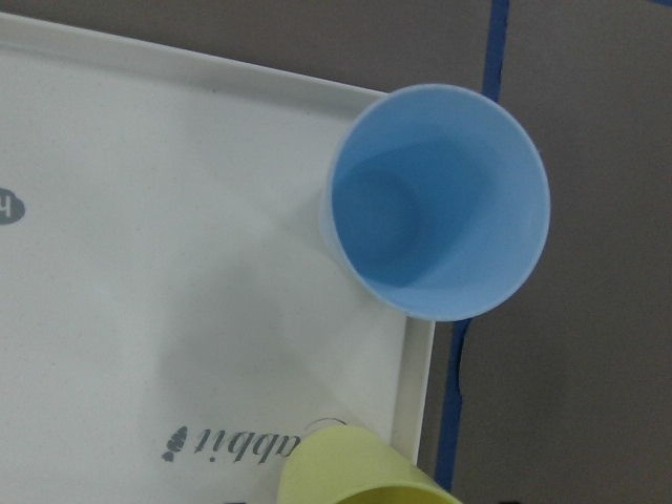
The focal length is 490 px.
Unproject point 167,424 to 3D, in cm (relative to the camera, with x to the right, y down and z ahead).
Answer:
(-7.6, 7.6, 21.9)

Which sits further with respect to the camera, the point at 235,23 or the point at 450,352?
the point at 450,352

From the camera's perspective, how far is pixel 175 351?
0.22m

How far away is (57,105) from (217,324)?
0.387 feet

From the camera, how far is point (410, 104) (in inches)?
6.62

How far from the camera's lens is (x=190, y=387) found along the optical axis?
221mm

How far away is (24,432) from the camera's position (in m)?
0.21

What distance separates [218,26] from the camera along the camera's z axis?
0.23 metres

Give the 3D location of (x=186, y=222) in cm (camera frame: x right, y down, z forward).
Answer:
(-6.8, -1.5, 22.0)

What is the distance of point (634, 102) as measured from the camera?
0.27m

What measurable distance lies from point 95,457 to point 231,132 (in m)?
0.16

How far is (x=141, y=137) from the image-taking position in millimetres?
217

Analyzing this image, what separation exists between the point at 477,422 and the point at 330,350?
8.8 cm

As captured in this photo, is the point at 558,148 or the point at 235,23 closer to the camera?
the point at 235,23

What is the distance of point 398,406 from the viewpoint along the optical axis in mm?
236

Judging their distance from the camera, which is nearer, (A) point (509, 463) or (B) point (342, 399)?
(B) point (342, 399)

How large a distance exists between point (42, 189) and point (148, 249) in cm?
5.0
